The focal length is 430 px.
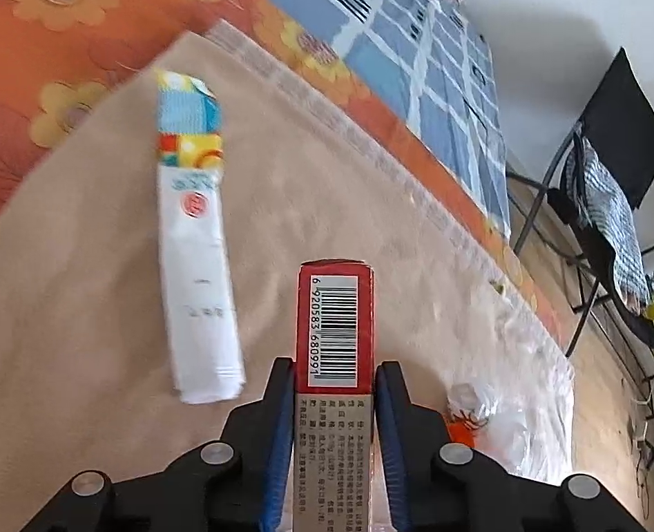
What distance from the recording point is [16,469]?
0.434 ft

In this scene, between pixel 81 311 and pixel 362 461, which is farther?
pixel 81 311

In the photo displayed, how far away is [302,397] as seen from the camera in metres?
0.105

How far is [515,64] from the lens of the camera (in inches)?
58.69

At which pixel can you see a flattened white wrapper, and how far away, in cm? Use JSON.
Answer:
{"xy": [195, 258], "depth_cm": 21.9}

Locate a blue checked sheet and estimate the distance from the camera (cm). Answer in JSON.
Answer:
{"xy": [374, 2], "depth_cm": 74.5}

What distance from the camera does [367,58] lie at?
1.920 feet

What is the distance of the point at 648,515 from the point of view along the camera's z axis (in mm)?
1666

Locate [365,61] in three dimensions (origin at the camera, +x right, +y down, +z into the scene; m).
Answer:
(0.056, -0.303, 0.577)

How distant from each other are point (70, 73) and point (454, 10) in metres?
1.422

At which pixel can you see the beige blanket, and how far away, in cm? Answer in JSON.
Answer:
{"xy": [70, 327], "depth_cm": 17.6}

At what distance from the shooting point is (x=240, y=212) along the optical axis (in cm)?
26.8

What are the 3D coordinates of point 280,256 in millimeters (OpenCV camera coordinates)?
(-30, -6, 277)

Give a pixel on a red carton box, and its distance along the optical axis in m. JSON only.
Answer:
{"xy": [334, 437], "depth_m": 0.101}

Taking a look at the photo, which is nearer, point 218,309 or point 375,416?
point 375,416

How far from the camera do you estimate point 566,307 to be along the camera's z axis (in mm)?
1637

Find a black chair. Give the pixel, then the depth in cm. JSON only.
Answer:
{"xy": [629, 130], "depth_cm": 130.1}

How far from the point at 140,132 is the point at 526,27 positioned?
168.8 cm

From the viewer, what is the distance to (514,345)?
44.7 cm

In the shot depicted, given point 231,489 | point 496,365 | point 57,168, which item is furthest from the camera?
point 496,365

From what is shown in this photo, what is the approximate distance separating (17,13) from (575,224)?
4.001ft

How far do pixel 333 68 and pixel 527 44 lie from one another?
1422mm
